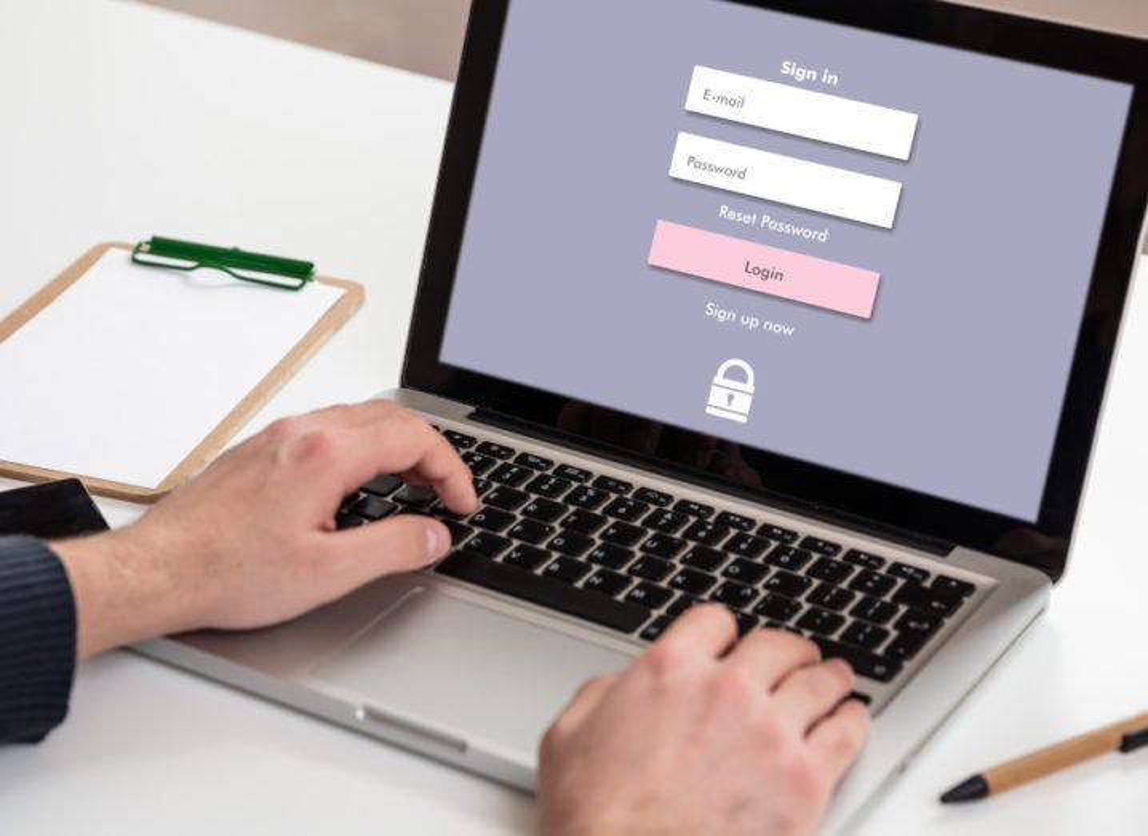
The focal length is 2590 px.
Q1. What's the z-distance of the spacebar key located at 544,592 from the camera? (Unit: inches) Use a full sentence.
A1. The spacebar key located at 544,592 lies at roughly 42 inches from the camera.

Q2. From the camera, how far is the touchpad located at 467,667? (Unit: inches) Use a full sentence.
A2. The picture puts the touchpad located at 467,667 at a depth of 40 inches.

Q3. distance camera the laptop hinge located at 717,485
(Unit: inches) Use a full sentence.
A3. By my estimate, the laptop hinge located at 717,485 is 45 inches from the camera.

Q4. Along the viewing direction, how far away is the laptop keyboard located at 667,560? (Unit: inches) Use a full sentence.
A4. The laptop keyboard located at 667,560 has a depth from the camera of 43 inches.

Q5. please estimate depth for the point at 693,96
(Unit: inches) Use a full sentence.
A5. From where the picture was taken, the point at 693,96 is about 45 inches away.

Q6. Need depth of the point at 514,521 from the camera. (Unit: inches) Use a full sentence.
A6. Looking through the camera, the point at 514,521 is about 43 inches away.

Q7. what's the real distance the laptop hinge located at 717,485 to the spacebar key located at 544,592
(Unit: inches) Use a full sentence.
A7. The distance separating the laptop hinge located at 717,485 and the spacebar key located at 544,592 is roughly 5 inches.

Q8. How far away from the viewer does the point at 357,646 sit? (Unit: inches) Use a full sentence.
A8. The estimated depth of the point at 357,646 from the camera is 40 inches.

